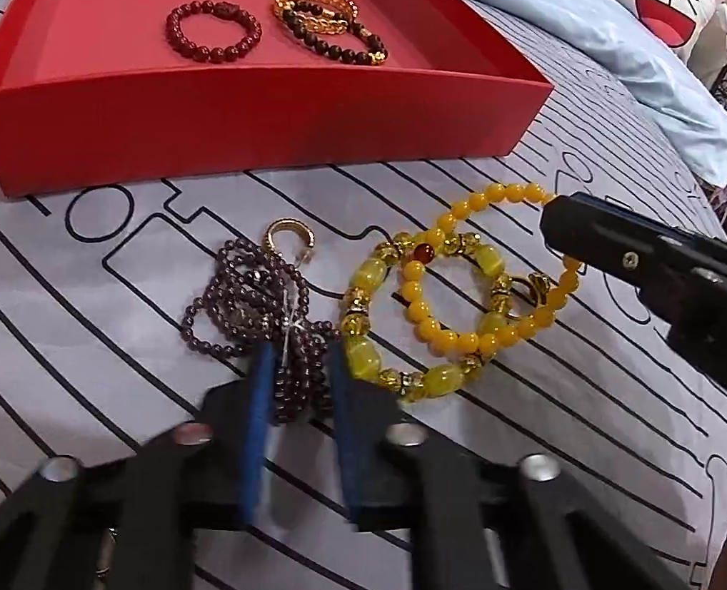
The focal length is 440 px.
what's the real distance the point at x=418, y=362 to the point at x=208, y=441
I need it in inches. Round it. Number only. 3
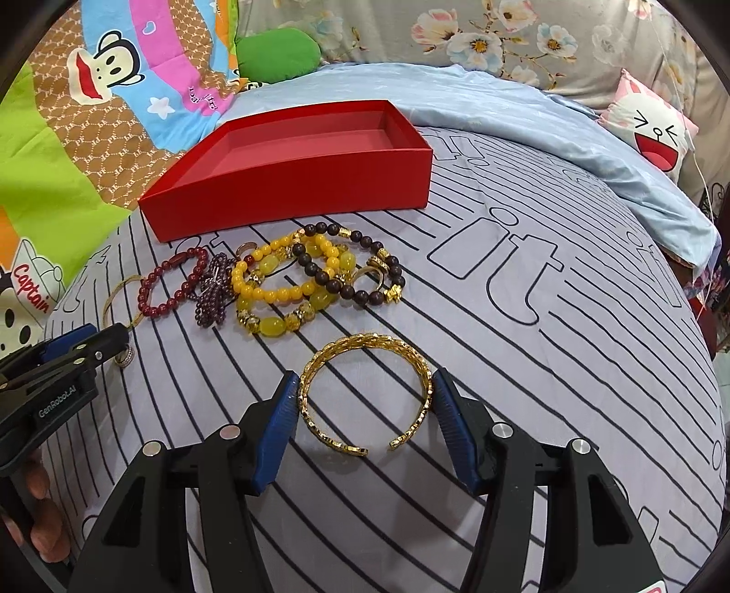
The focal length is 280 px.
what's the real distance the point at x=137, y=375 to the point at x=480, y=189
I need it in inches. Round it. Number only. 12
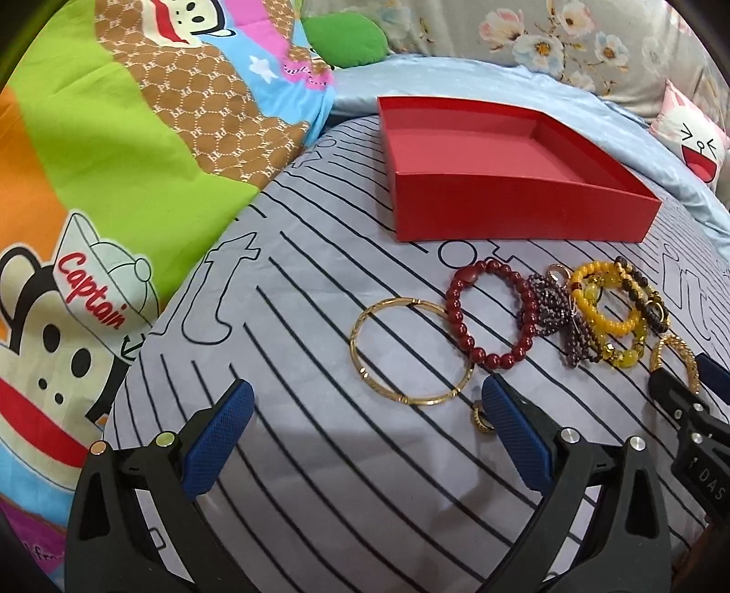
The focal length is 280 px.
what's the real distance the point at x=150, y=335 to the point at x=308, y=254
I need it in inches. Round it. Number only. 5
